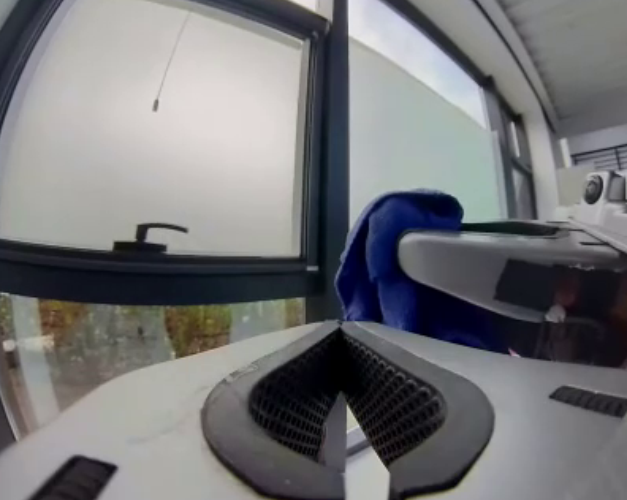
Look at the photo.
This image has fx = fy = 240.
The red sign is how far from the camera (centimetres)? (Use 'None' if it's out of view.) None
Checking: how far is the cloth from my camera right now (centimetres)? (Use 'None' if it's out of view.) 13.1
